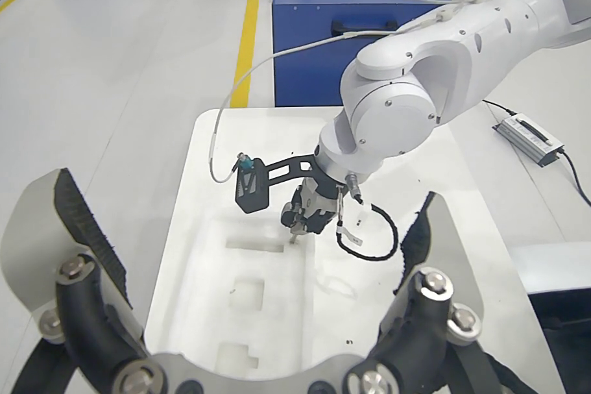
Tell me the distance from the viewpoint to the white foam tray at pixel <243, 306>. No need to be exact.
46 cm
